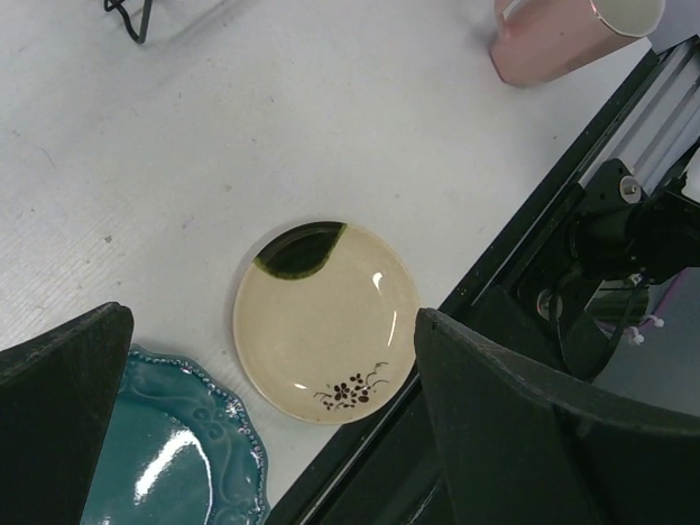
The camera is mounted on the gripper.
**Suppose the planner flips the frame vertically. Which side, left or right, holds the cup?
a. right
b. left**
a

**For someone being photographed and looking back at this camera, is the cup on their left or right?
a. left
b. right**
a

